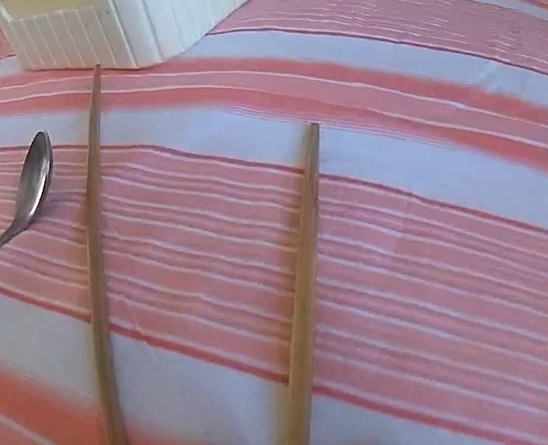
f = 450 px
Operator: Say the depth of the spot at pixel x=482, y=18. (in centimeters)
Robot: The spot at pixel x=482, y=18 sits about 24 centimeters away.
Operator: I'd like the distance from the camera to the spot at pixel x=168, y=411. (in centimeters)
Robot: Looks like 13 centimeters.
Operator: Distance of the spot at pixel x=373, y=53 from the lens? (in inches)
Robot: The spot at pixel x=373, y=53 sits about 9 inches away.
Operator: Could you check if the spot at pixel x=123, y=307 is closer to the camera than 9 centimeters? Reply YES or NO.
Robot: NO
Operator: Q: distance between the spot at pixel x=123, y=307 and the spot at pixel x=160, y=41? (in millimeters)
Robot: Roughly 161 millimeters in a straight line.
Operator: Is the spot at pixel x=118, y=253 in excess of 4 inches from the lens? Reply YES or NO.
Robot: YES
